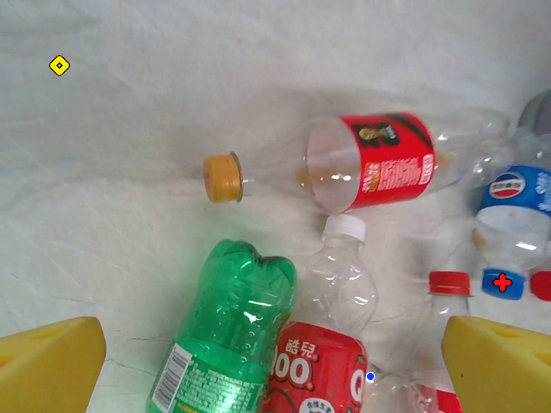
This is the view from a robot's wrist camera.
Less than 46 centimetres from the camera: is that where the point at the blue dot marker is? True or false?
True.
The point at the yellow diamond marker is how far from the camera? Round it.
Approximately 23 centimetres.
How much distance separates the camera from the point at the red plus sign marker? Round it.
Approximately 28 centimetres.
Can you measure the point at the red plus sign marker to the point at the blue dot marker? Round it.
Approximately 14 centimetres.
